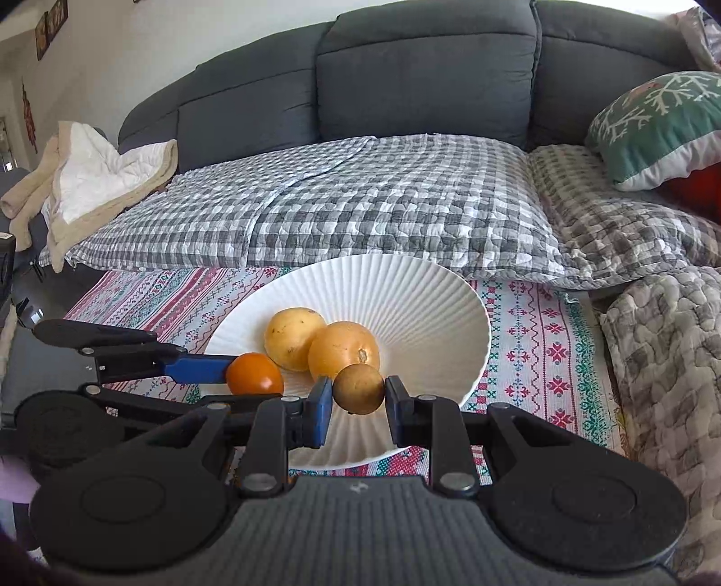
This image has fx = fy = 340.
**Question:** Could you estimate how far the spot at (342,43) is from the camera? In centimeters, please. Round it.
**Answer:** 71

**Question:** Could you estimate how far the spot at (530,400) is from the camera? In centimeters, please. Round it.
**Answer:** 20

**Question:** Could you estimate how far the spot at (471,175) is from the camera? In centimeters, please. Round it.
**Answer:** 43

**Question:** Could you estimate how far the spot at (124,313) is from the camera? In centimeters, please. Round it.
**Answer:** 40

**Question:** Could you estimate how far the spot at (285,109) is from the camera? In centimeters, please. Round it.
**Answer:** 83

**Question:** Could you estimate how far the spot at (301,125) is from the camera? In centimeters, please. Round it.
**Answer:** 84

